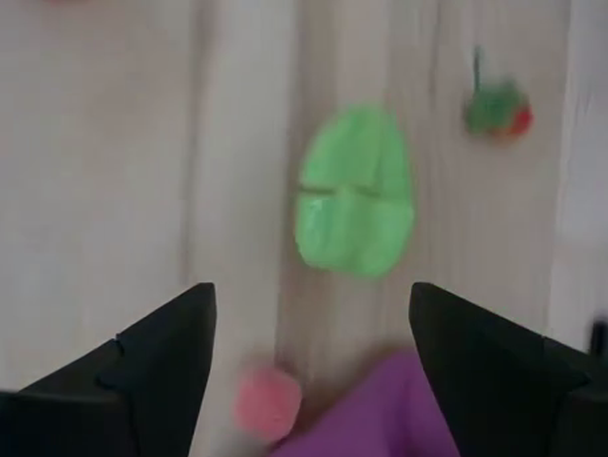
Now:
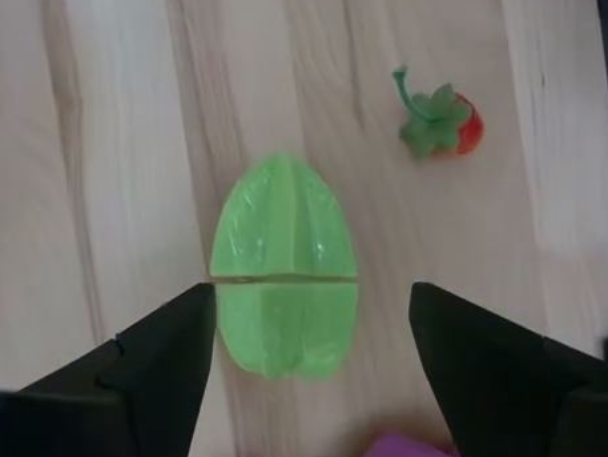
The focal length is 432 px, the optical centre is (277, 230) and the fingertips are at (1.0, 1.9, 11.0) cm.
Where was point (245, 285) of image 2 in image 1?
[321, 195]
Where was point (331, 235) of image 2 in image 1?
[398, 170]
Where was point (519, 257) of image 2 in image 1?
[538, 236]
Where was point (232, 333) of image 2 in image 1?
[303, 230]
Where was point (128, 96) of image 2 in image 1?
[252, 37]
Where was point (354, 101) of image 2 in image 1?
[431, 76]
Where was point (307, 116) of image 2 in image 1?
[390, 80]
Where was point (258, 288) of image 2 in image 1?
[332, 198]
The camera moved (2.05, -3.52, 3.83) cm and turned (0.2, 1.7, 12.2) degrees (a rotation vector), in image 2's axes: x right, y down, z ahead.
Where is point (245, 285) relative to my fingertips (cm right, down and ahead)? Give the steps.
In image 1: (321, 195)
Lens distortion: small
Without the rotation = (321, 195) rotated by (-0.2, -1.7, -12.2) degrees = (300, 189)
Disparity in y = 189 − 285 = -96 px
Pixels from centre = 189 − 230 = -41 px
Depth = (focal length × move down − pixels from centre × move ahead) / disparity = (432 × (-3.52) − (-41) × 3.83) / (-96) = (-1520.64 − (-157.03)) / (-96) = -1363.61 / (-96) = 14.2 cm
Right of the camera = (x − centre x) × depth / focal length = (245 − 277) × 14.2 / 432 = -1.1 cm
Down from the camera = (y − centre y) × depth / focal length = (285 − 230) × 14.2 / 432 = 1.8 cm
From the fingertips = (right, down, depth) − fingertips = (-1.1, 1.8, 14.2) − (1.0, 1.9, 11.0) = (-2.1, -0.1, 3.2) cm
Between the fingers? no
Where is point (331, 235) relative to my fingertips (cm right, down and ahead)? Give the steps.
In image 1: (398, 170)
Lens distortion: small
Without the rotation = (398, 170) rotated by (-0.2, -1.7, -12.2) degrees = (369, 149)
Disparity in y = 149 − 235 = -86 px
Pixels from centre = 149 − 230 = -81 px
Depth = (focal length × move down − pixels from centre × move ahead) / disparity = (432 × (-3.52) − (-81) × 3.83) / (-86) = (-1520.64 − (-310.23)) / (-86) = -1210.41 / (-86) = 14.1 cm
Right of the camera = (x − centre x) × depth / focal length = (331 − 277) × 14.1 / 432 = 1.8 cm
Down from the camera = (y − centre y) × depth / focal length = (235 − 230) × 14.1 / 432 = 0.2 cm
From the fingertips = (right, down, depth) − fingertips = (1.8, 0.2, 14.1) − (1.0, 1.9, 11.0) = (0.8, -1.7, 3.1) cm
Between the fingers? no
